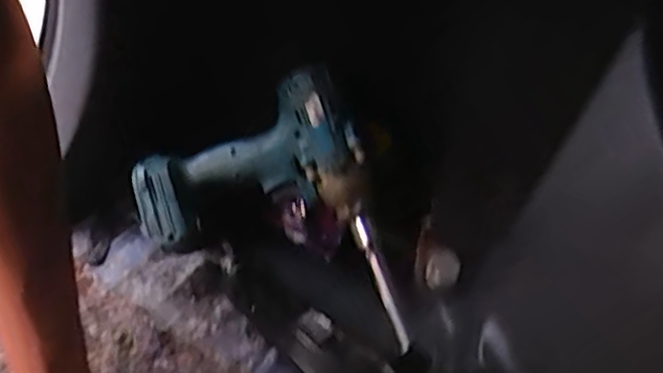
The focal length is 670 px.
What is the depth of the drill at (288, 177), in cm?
58.2
